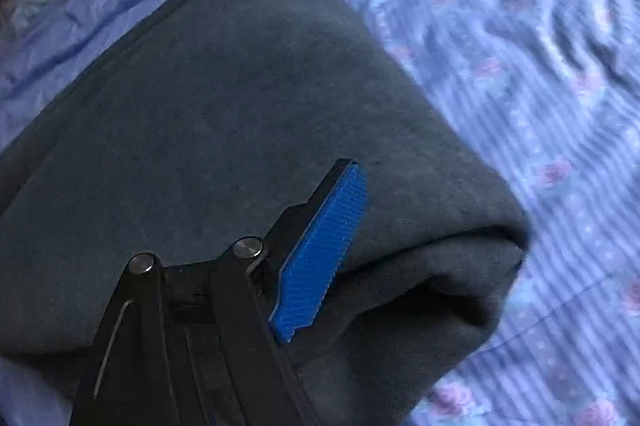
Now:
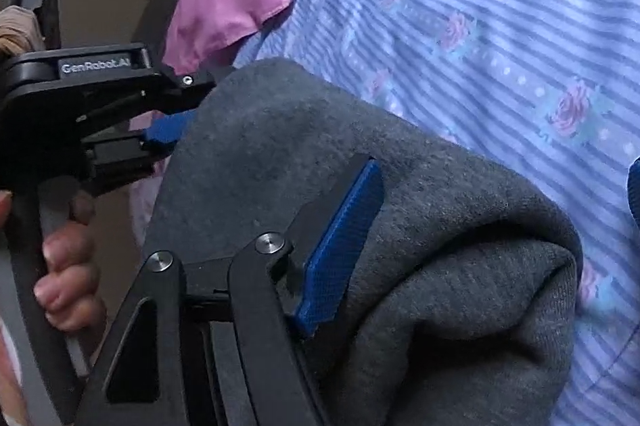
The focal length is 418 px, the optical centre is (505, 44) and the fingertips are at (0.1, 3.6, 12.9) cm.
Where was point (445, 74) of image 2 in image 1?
[468, 93]
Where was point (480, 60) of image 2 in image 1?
[501, 103]
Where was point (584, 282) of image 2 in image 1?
[516, 278]
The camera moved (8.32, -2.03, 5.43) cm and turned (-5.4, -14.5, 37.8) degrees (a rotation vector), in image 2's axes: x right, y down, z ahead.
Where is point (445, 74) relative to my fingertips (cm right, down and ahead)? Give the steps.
Same point in image 1: (468, 93)
Lens distortion: small
With the camera's turn undone = (468, 93) rotated by (5.4, 14.5, -37.8) degrees = (593, 35)
Parallax in x = 593 - 445 = 148 px
Pixels from centre = 593 - 505 = 88 px
Depth = (focal length · move right - pixels from centre · move ahead) / parallax = (418 · 8.32 - 88 · 5.43) / 148 = (3477.76 - 477.84) / 148 = 2999.92 / 148 = 20.3 cm
Right of the camera = (x - centre x) · depth / focal length = (445 - 505) · 20.3 / 418 = -2.9 cm
Down from the camera = (y - centre y) · depth / focal length = (74 - 44) · 20.3 / 418 = 1.5 cm
Offset = (right, down, depth) - fingertips = (-2.9, 1.5, 20.3) - (0.1, 3.6, 12.9) = (-3.0, -2.1, 7.4) cm
Between the fingers? no
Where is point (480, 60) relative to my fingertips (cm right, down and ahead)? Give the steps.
Same point in image 1: (501, 103)
Lens distortion: small
With the camera's turn undone = (501, 103) rotated by (5.4, 14.5, -37.8) degrees = (627, 23)
Parallax in x = 627 - 480 = 147 px
Pixels from centre = 627 - 505 = 122 px
Depth = (focal length · move right - pixels from centre · move ahead) / parallax = (418 · 8.32 - 122 · 5.43) / 147 = (3477.76 - 662.46) / 147 = 2815.3 / 147 = 19.2 cm
Right of the camera = (x - centre x) · depth / focal length = (480 - 505) · 19.2 / 418 = -1.1 cm
Down from the camera = (y - centre y) · depth / focal length = (60 - 44) · 19.2 / 418 = 0.7 cm
Offset = (right, down, depth) - fingertips = (-1.1, 0.7, 19.2) - (0.1, 3.6, 12.9) = (-1.2, -2.9, 6.3) cm
Between the fingers? no
